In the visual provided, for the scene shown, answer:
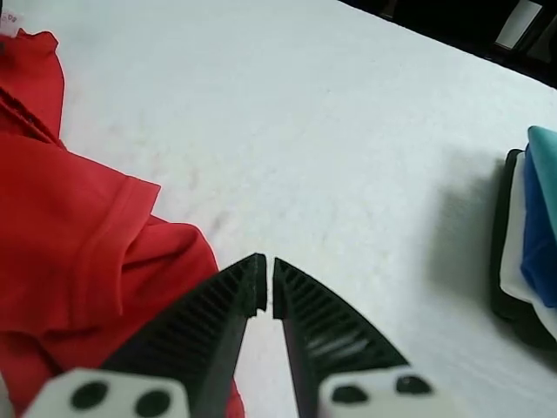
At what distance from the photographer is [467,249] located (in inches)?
9.15

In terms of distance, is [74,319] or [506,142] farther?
[506,142]

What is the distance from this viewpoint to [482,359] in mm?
192

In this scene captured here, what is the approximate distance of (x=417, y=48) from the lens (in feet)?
1.198

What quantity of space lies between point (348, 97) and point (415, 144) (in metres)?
0.062

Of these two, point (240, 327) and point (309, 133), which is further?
point (309, 133)

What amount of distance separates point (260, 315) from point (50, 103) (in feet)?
0.562

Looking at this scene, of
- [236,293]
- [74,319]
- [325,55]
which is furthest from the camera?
[325,55]

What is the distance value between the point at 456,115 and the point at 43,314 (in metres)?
0.303

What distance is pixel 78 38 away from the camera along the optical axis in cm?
27.4

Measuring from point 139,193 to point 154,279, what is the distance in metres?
0.039

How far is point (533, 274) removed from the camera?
0.178 meters

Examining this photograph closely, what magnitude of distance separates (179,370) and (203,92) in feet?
0.722

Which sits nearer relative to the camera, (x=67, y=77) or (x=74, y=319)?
(x=74, y=319)

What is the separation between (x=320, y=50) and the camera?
0.328 meters

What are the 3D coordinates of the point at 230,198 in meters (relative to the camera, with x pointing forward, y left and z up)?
(0.220, 0.032, 0.006)

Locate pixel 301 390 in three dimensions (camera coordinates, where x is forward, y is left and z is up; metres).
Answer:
(0.092, -0.003, -0.042)

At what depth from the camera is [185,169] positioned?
226mm

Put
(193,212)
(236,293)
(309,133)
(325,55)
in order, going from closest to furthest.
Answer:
(236,293), (193,212), (309,133), (325,55)

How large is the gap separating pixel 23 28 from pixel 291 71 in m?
0.188

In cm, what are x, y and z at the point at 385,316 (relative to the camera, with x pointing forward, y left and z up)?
(19.6, -4.9, -5.3)

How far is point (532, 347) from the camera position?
0.202 meters

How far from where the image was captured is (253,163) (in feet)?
0.785
